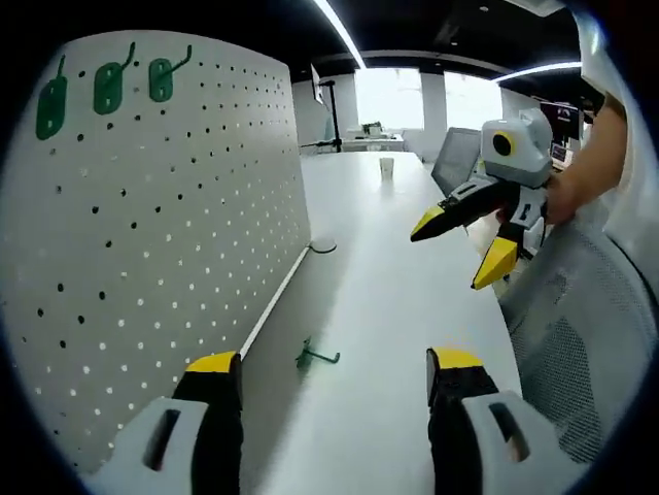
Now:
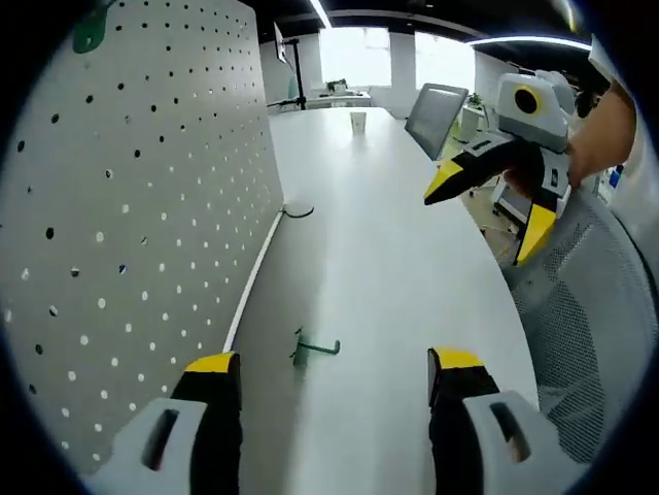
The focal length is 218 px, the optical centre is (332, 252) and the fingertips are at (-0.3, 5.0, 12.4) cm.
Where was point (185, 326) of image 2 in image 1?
[203, 336]
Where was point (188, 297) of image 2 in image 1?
[209, 314]
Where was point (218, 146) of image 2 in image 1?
[257, 186]
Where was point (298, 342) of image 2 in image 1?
[304, 349]
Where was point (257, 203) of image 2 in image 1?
[287, 237]
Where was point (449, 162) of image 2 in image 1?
[435, 205]
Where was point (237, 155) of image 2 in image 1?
[272, 195]
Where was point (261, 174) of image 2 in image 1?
[291, 213]
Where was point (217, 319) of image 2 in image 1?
[233, 336]
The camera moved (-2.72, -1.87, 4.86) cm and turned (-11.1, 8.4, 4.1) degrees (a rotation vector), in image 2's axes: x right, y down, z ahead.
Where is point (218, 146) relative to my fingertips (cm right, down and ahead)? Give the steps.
Match in image 1: (257, 186)
Lens distortion: too large to triangulate
Estimated depth ≈ 17.8 cm
Right of the camera ≈ -11.3 cm
Down from the camera ≈ -10.5 cm
Offset = (right, down, depth) - fingertips = (-11.3, -10.5, 17.8) - (-0.3, 5.0, 12.4) = (-11.0, -15.5, 5.4) cm
Between the fingers? no
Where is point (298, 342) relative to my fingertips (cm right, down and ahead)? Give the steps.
Match in image 1: (304, 349)
Lens distortion: too large to triangulate
Estimated depth ≈ 20.6 cm
Right of the camera ≈ -3.4 cm
Down from the camera ≈ 9.1 cm
Offset = (right, down, depth) - fingertips = (-3.4, 9.1, 20.6) - (-0.3, 5.0, 12.4) = (-3.1, 4.1, 8.2) cm
Between the fingers? no
